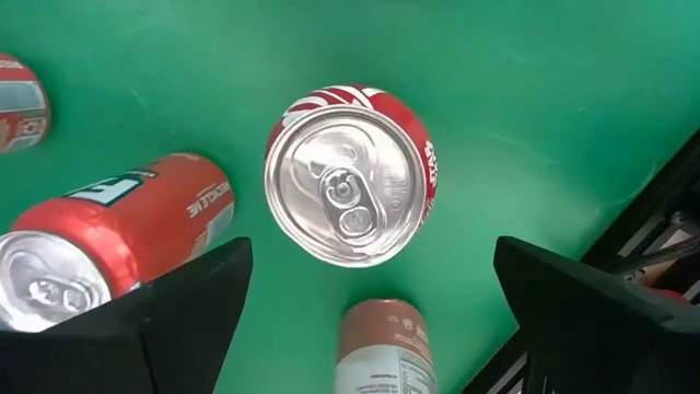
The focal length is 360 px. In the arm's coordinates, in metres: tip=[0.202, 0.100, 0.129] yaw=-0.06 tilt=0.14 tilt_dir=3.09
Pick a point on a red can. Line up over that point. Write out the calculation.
Red can: pixel (350, 174)
Going straight down, the gripper lands at: (383, 240)
Error right in the image ~ -0.012 m
Error up in the image ~ 0.021 m
Image right, in the arm's axes = (cos(yaw), sin(yaw)) = (cos(-0.06), sin(-0.06)) = (0.998, -0.060)
Image up, in the arm's axes = (-sin(yaw), cos(yaw)) = (0.060, 0.998)
Move = error right * image right + error up * image up = -0.012 * (0.998, -0.060) + 0.021 * (0.060, 0.998) = (-0.011, 0.022) m
Goal = tip + move = (0.202, 0.100) + (-0.011, 0.022) = (0.191, 0.122) m
Distance to move = sqrt((-0.011)**2 + 0.022**2) = 0.025 m
Lined up already (within 0.02 m)? 0.025 >= 0.02, so no
